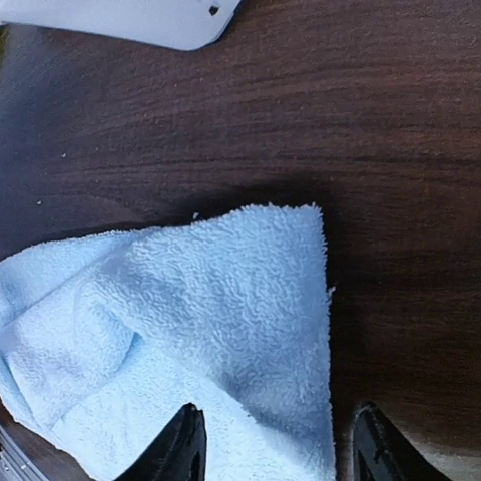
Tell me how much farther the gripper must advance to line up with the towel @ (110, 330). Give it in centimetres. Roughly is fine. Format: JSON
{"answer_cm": 4}
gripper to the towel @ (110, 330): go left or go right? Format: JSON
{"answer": "left"}
